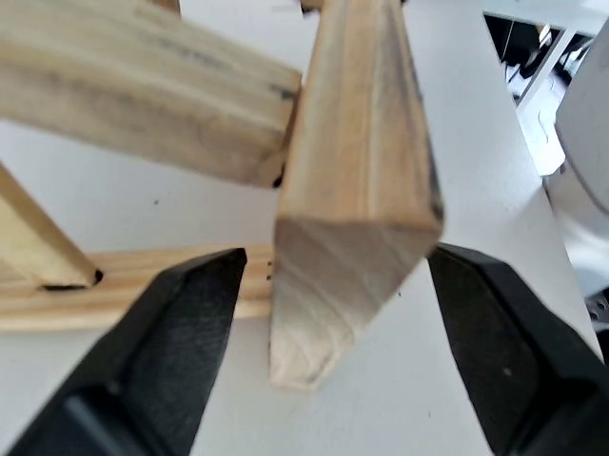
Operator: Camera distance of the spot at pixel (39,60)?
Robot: About 71 millimeters.
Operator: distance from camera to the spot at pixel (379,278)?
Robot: About 75 millimeters.
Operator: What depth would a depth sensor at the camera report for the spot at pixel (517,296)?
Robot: About 62 millimeters.
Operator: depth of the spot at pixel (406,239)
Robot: About 64 millimeters.
